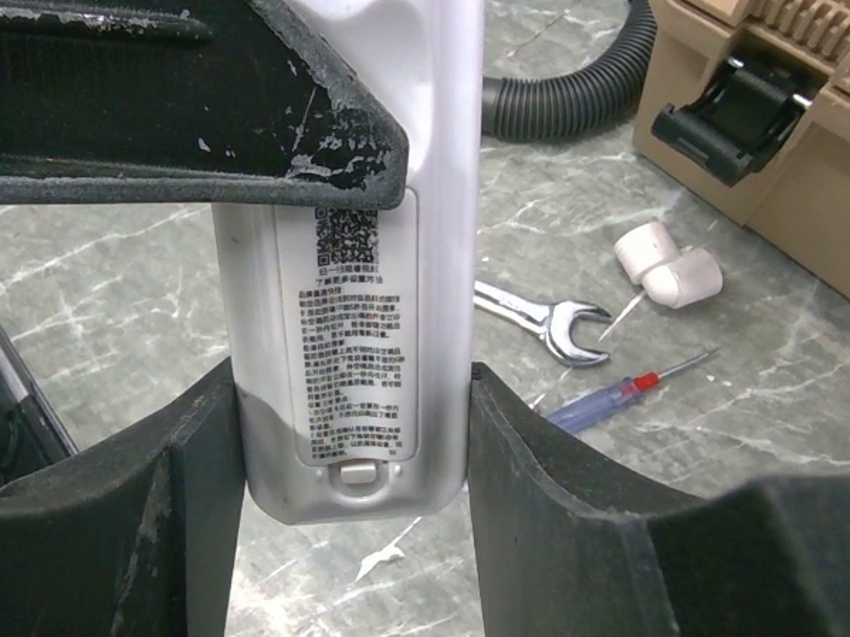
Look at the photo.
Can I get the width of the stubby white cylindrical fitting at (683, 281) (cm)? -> Approx. 3.0 centimeters
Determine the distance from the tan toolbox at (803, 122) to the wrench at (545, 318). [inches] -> Approx. 7.6 inches
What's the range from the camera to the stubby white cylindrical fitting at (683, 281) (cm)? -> Approx. 40.5 centimeters
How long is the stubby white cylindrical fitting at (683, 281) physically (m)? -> Approx. 0.048 meters
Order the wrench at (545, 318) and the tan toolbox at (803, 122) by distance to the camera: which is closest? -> The tan toolbox
